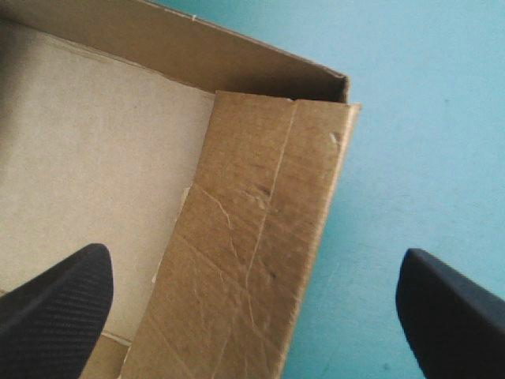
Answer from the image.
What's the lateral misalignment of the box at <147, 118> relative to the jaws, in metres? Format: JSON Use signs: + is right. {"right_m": -0.070}
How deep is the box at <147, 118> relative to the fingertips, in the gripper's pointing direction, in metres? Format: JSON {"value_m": 0.150}
